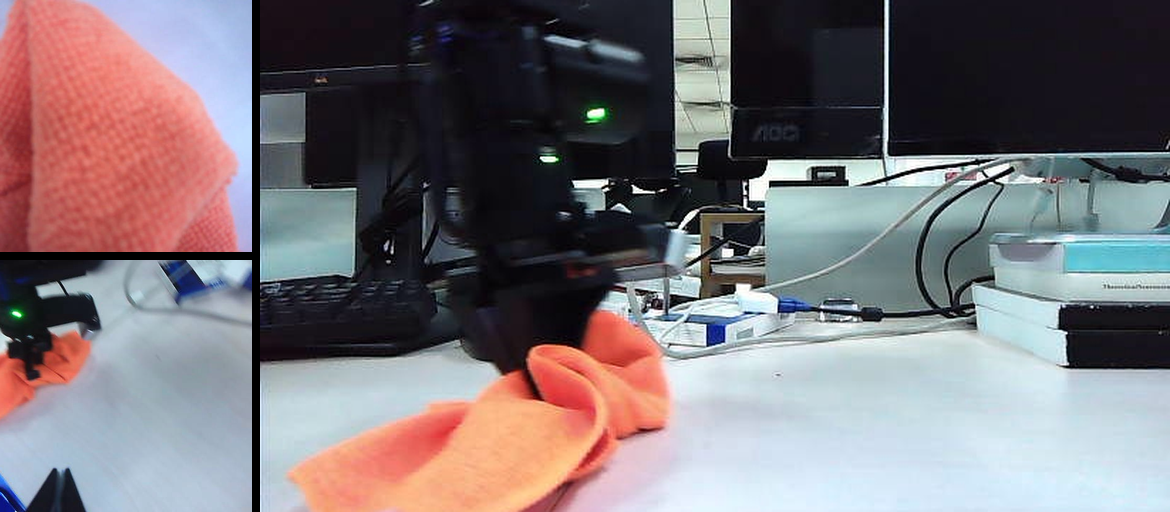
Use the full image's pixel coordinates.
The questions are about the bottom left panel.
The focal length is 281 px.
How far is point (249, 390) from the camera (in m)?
0.434
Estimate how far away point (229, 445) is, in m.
0.393
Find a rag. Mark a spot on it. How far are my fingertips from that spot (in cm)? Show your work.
Where the fingertips would meet: pixel (60, 472), depth ≈ 9.6 cm
Rag: pixel (8, 385), depth ≈ 40.8 cm
Ahead = object depth − fingertip depth = 40.8 − 9.6 = 31.2 cm
Right of the fingertips ≈ -10.3 cm
Down from the fingertips ≈ -0.4 cm
Straight-line distance = √(ahead² + right² + down²) = √(31.2² + (-10.3)² + (-0.4)²) = 32.9 cm
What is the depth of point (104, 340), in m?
0.481
